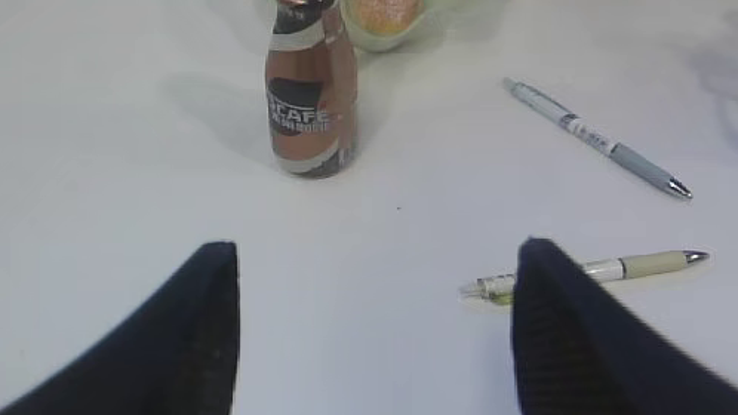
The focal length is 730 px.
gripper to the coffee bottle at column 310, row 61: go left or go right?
left
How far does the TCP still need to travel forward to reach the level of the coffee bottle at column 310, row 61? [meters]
approximately 0.29 m
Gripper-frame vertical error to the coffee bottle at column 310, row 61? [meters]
down: 0.05 m
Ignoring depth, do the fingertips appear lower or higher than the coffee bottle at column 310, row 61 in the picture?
lower
